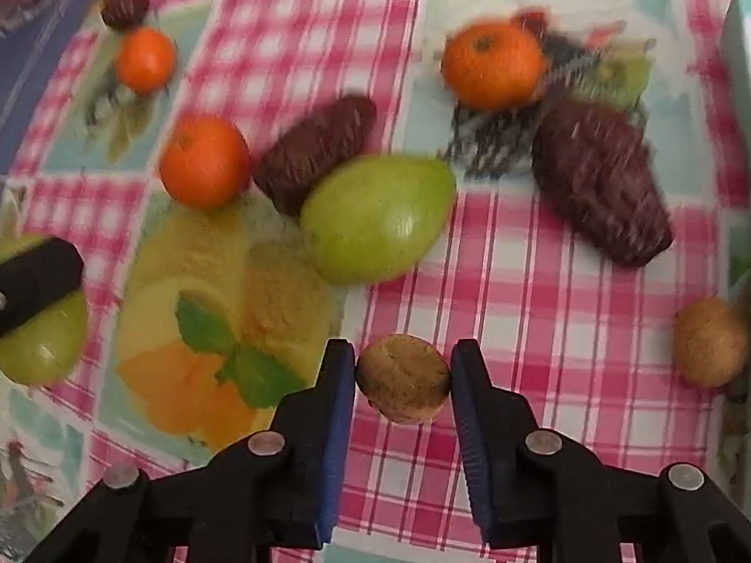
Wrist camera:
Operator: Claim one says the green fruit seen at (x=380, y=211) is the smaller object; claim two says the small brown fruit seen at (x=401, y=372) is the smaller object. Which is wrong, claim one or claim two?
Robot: claim one
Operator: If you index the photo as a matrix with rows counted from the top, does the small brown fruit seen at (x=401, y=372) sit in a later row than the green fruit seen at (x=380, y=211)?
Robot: yes
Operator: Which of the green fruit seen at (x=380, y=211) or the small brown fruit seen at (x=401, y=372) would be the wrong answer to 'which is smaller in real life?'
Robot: the green fruit
